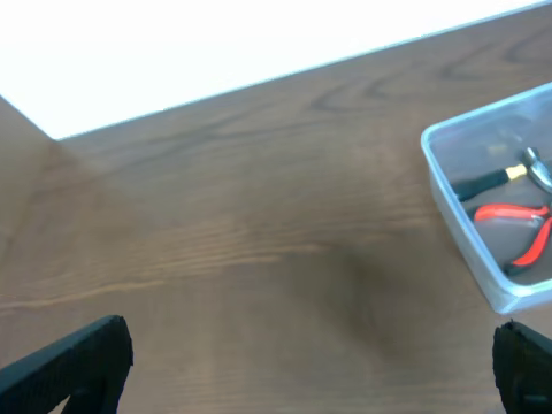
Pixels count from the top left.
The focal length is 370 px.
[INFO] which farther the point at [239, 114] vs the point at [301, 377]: the point at [239, 114]
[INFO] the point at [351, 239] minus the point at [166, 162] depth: -18.7 centimetres
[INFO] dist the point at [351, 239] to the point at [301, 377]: 15.9 centimetres
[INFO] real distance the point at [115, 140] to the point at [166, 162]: 14.5 centimetres
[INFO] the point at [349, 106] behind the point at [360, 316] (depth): 17.1 centimetres
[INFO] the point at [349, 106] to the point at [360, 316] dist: 31.7 centimetres
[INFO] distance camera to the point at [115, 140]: 70.1 centimetres
